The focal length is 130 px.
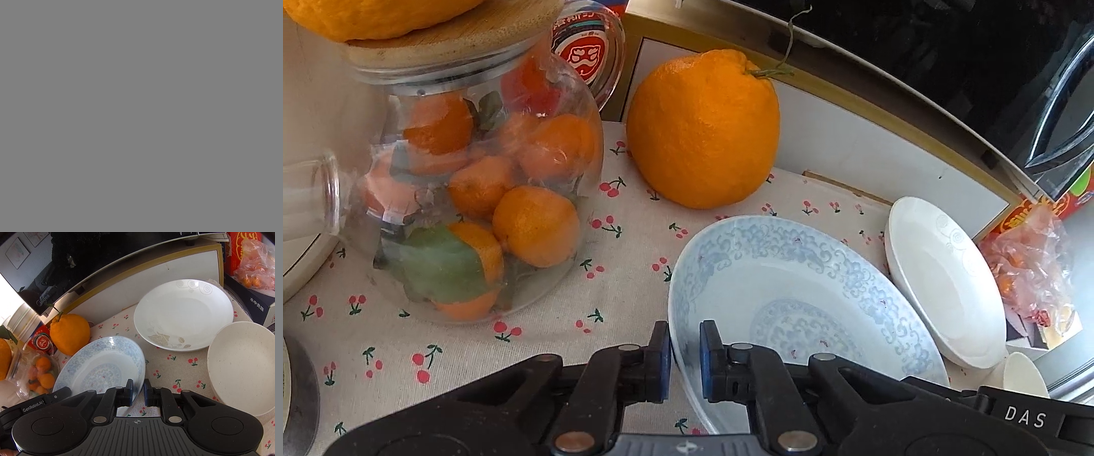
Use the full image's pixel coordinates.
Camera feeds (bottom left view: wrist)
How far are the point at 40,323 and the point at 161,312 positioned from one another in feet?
0.97

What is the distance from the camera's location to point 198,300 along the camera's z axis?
220 millimetres

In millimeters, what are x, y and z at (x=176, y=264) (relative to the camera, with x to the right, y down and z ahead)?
(86, -192, 233)

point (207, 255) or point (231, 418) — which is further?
point (207, 255)

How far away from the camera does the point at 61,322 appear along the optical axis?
0.722 ft

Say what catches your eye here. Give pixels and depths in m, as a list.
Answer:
- cherry-print cloth (172, 368): 0.177 m
- big orange (70, 333): 0.230 m

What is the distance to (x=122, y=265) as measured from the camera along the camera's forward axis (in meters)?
0.25

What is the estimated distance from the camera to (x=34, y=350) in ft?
0.77

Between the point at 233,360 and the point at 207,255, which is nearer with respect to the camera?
the point at 233,360

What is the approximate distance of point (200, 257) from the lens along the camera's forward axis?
21.5 cm

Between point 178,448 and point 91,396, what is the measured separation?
6.4cm

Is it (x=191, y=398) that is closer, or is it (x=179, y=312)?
(x=191, y=398)

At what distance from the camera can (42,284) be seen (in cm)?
17.0

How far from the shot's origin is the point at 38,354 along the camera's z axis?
22.9 cm

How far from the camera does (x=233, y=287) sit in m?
0.35

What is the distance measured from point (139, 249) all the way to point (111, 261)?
0.175ft

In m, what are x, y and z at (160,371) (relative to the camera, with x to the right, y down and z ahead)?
(0.033, 0.030, 0.182)

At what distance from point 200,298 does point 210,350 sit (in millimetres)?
152
